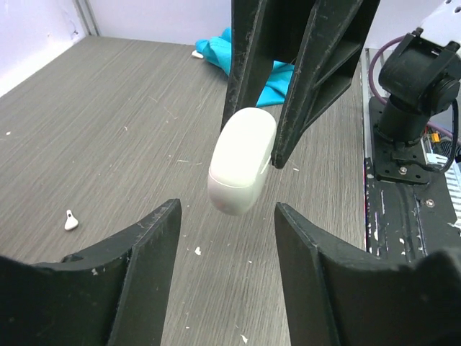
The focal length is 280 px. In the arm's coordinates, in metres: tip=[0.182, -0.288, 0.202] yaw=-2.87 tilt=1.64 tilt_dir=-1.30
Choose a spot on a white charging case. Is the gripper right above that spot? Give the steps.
White charging case: pixel (240, 160)
Going straight down, the gripper lands at: (226, 206)
Error right in the image ≈ 0.009 m
Error up in the image ≈ -0.013 m, ignoring height (the point only appears above the landing spot because of the viewpoint)
Image right, in the arm's axes = (cos(yaw), sin(yaw)) = (cos(-2.87), sin(-2.87)) = (-0.963, -0.268)
Image up, in the arm's axes = (-sin(yaw), cos(yaw)) = (0.268, -0.963)
Move = error right × image right + error up × image up = 0.009 × (-0.963, -0.268) + (-0.013) × (0.268, -0.963) = (-0.012, 0.010) m
Target = tip + move = (0.182, -0.288) + (-0.012, 0.010) = (0.170, -0.278) m
Distance to move = √((-0.012)² + 0.010²) = 0.016 m
Lined up (within 0.02 m)? 0.016 < 0.02, so yes
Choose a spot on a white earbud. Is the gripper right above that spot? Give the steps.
White earbud: pixel (70, 225)
Going straight down, the gripper lands at: (226, 206)
Error right in the image ≈ -0.212 m
Error up in the image ≈ 0.105 m, ignoring height (the point only appears below the landing spot because of the viewpoint)
Image right, in the arm's axes = (cos(yaw), sin(yaw)) = (cos(-2.87), sin(-2.87)) = (-0.963, -0.268)
Image up, in the arm's axes = (-sin(yaw), cos(yaw)) = (0.268, -0.963)
Move = error right × image right + error up × image up = -0.212 × (-0.963, -0.268) + 0.105 × (0.268, -0.963) = (0.232, -0.044) m
Target = tip + move = (0.182, -0.288) + (0.232, -0.044) = (0.414, -0.332) m
Distance to move = √(0.232² + (-0.044)²) = 0.236 m
Lined up (within 0.02 m)? 0.236 ≥ 0.02, so no
